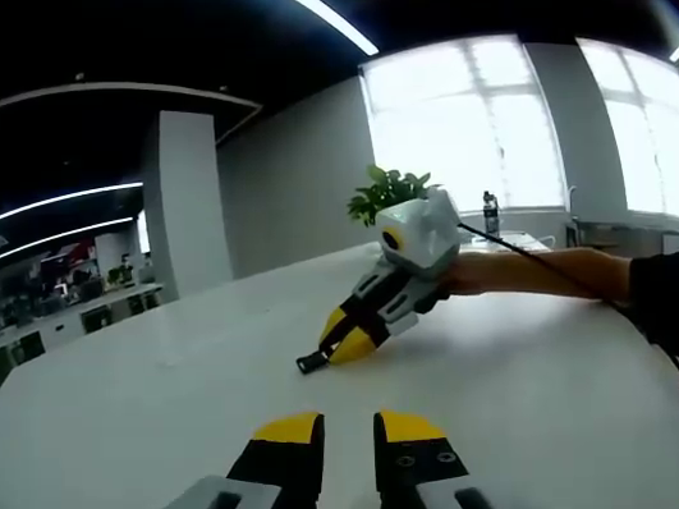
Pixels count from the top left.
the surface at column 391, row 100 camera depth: 2.423 meters
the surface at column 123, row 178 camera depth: 3.268 meters
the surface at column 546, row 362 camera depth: 0.185 meters
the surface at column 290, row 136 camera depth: 2.970 meters
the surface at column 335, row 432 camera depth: 0.165 meters
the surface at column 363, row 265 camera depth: 0.904 meters
